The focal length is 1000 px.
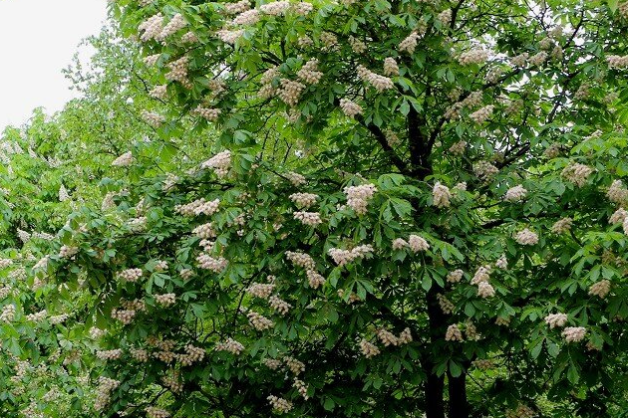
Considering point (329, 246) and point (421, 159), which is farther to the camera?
point (421, 159)

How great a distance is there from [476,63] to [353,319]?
8.78ft

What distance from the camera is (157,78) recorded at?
9.86 metres

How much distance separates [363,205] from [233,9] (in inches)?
86.7

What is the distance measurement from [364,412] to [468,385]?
2742mm

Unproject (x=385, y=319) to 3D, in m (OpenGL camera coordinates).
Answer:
(0.68, -1.06, -9.71)

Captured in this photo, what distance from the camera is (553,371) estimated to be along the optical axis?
8.22 meters

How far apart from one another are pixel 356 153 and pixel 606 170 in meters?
3.12

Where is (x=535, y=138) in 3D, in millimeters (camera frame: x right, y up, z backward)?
(2088, 665, -9548)

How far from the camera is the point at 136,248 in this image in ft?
30.1

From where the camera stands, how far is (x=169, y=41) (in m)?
8.95

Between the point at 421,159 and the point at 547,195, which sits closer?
the point at 547,195

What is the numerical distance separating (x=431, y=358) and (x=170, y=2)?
13.4 ft

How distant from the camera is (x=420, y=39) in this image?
9.45 meters

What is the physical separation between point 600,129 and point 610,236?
185 cm

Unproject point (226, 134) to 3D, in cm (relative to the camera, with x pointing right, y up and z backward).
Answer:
(-80, 68, -913)

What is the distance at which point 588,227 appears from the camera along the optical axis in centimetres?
888

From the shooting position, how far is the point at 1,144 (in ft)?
33.9

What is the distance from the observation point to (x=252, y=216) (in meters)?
8.63

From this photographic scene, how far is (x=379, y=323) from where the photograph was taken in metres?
10.0
